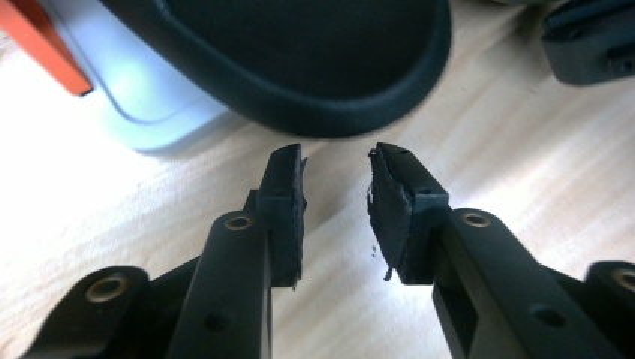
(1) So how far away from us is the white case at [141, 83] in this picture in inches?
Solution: ~4.9 inches
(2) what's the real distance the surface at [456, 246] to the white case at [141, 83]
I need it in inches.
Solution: ~4.8 inches
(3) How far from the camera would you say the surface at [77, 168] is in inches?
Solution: ~4.8 inches
